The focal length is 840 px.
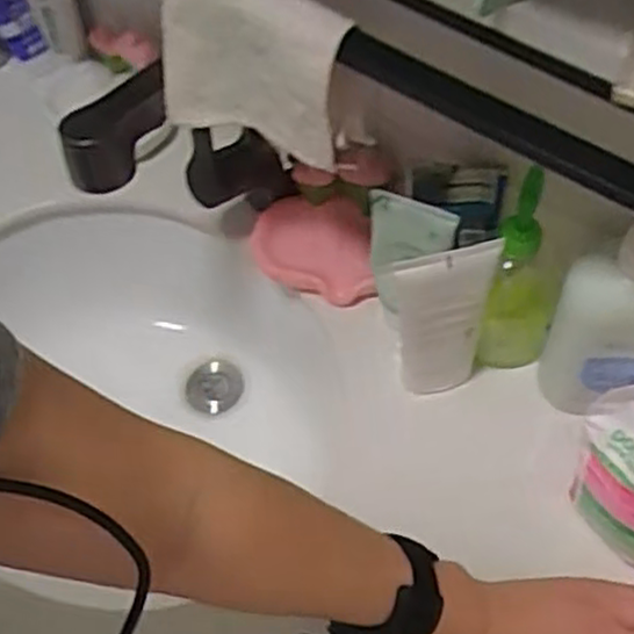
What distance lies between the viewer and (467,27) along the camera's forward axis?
1.216ft

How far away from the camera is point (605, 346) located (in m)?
0.558

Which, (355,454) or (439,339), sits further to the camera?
(355,454)

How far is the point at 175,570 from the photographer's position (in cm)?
41.5

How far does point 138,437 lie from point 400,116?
245mm

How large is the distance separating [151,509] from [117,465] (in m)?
0.035

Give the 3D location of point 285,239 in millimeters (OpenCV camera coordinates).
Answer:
(-28, -68, 743)

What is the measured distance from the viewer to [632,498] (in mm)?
509

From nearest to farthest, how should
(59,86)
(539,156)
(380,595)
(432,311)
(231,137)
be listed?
1. (539,156)
2. (380,595)
3. (432,311)
4. (231,137)
5. (59,86)

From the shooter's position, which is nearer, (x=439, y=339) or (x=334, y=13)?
(x=334, y=13)

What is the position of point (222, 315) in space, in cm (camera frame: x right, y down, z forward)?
(-9.8, -0.2, 87.3)

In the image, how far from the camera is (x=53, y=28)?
0.875m

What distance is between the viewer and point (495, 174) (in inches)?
23.69

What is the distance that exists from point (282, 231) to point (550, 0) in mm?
427

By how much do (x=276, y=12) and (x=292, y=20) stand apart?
0.015 meters

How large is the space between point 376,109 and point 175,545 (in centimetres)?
26.4

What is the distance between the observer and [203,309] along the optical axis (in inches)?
34.60

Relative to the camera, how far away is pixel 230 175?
28.83 inches

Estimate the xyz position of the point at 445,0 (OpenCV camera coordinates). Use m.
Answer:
(0.056, -0.139, 0.370)

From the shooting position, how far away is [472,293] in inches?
22.00

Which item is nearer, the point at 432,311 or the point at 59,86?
the point at 432,311

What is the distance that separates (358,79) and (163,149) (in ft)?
0.963

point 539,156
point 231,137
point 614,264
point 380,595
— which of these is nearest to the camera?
point 539,156
